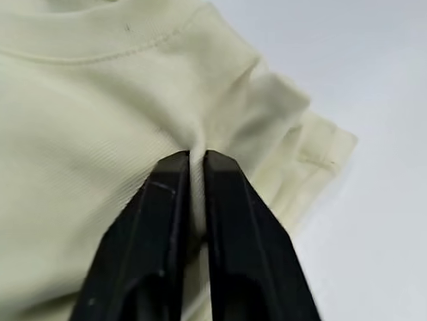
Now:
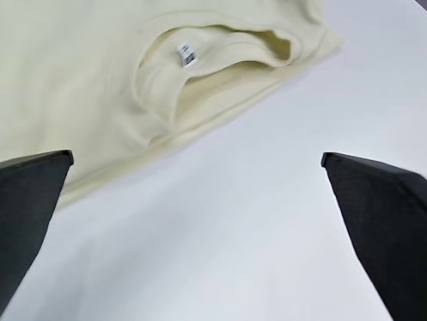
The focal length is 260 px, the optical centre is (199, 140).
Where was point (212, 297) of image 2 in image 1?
out of view
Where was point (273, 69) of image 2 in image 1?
moved
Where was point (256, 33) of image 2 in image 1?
moved
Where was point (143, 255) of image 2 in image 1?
out of view
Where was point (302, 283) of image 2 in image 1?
out of view
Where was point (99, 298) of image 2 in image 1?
out of view
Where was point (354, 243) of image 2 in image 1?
on the gripper
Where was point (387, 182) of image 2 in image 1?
on the gripper
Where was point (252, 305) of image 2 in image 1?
out of view
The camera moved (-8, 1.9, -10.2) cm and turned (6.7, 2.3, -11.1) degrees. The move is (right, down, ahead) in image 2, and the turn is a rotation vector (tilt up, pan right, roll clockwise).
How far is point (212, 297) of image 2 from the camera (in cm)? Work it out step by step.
In image 1: out of view, so can't triangulate
Depth by eye ≈ 16.0 cm
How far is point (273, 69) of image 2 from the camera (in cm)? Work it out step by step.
In image 1: it moved, so can't triangulate
Depth by eye ≈ 23.9 cm
